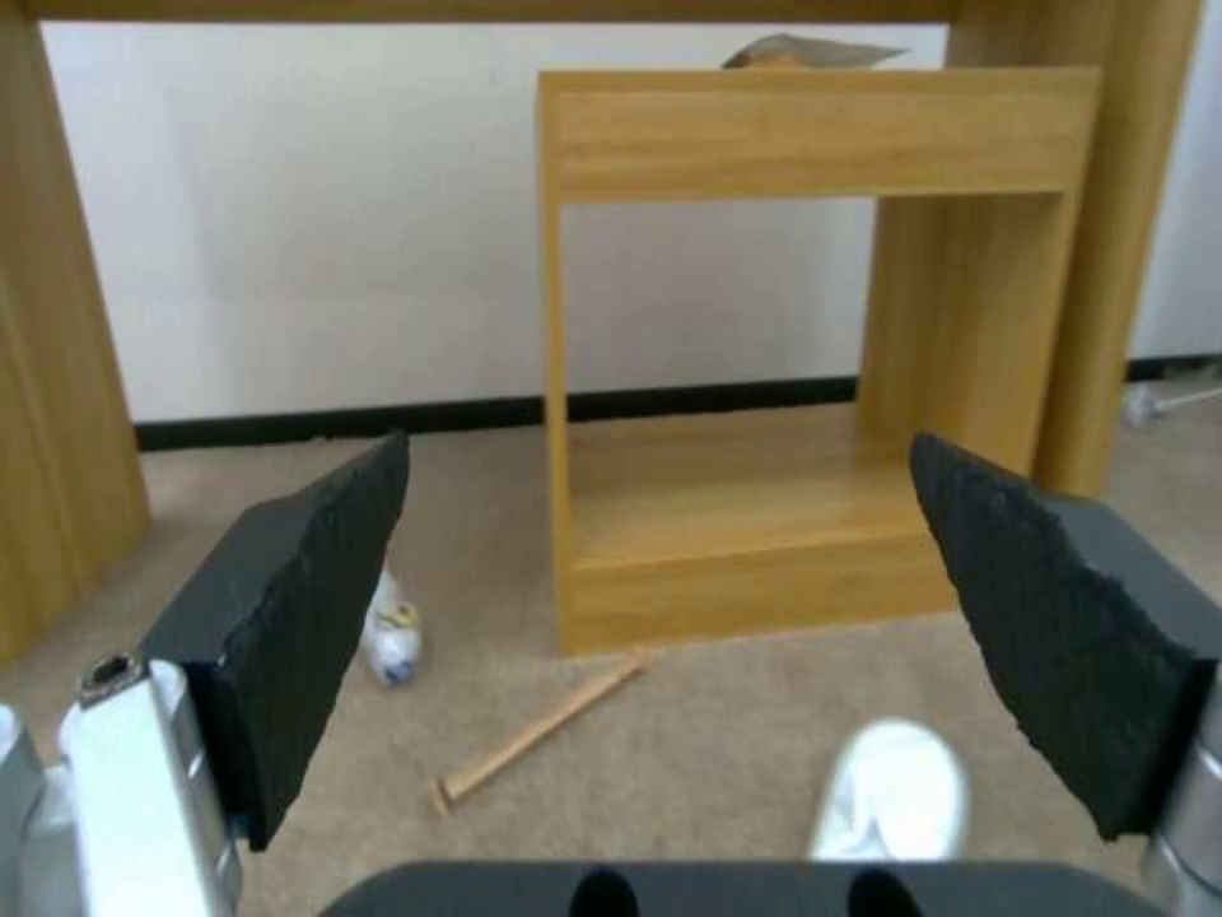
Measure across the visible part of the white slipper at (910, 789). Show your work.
Real span: about 13.2 cm
Opposite edges: (822, 789), (969, 789)
Apparent span = 969 - 822 = 147 px
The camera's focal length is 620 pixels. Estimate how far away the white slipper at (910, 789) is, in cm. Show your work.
Distance = focal length * real span / apparent span = 620 * 13.2 / 147 = 55.7 cm
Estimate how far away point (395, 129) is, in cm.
115.0
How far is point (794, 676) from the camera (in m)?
0.696
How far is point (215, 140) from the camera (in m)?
1.116
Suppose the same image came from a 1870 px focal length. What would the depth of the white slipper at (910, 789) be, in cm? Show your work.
Distance = focal length * real span / apparent span = 1870 * 13.2 / 147 = 167.9 cm
